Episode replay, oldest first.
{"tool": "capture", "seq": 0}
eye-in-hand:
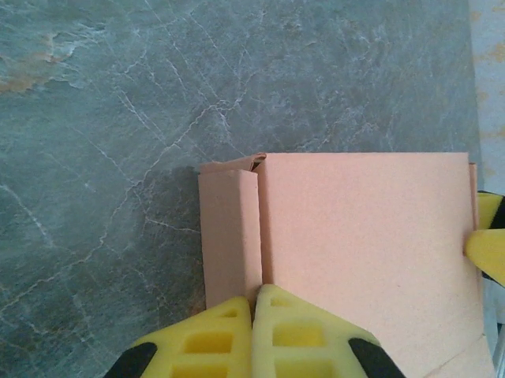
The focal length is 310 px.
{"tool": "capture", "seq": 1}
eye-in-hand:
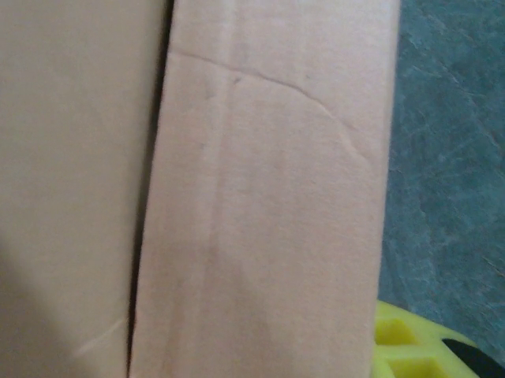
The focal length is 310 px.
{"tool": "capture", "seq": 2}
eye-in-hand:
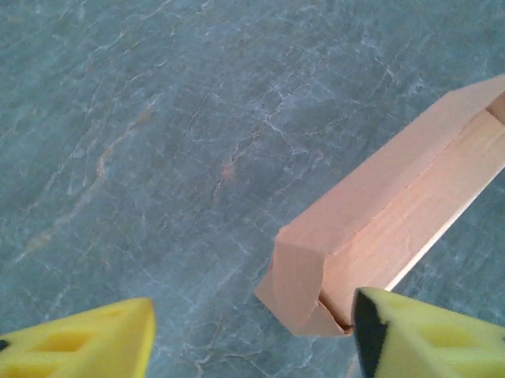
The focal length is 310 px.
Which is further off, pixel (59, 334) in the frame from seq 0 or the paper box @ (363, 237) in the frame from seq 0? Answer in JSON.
{"result": "paper box @ (363, 237) in the frame from seq 0"}
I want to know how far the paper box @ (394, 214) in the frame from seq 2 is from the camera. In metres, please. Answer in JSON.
{"result_m": 0.126}
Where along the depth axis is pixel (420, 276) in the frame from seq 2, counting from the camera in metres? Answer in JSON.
{"result_m": 0.240}
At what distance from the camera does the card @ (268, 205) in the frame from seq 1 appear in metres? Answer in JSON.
{"result_m": 0.050}
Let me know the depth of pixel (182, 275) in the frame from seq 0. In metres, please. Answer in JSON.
{"result_m": 0.120}
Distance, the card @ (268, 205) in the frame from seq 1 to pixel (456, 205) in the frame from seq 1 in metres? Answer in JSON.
{"result_m": 0.209}
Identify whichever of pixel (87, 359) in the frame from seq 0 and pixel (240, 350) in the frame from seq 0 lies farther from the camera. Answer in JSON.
{"result": "pixel (87, 359) in the frame from seq 0"}
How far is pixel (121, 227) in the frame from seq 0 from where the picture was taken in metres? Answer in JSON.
{"result_m": 0.104}
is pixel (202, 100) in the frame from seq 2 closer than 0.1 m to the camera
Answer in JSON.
{"result": false}
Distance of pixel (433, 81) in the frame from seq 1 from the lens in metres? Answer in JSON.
{"result_m": 0.262}
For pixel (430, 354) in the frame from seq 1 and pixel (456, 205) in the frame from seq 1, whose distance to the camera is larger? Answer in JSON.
{"result": "pixel (456, 205) in the frame from seq 1"}
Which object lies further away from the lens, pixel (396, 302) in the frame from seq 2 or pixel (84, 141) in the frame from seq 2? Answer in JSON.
{"result": "pixel (84, 141) in the frame from seq 2"}
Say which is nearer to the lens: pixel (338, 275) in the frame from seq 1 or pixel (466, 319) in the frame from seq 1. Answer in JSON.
{"result": "pixel (338, 275) in the frame from seq 1"}
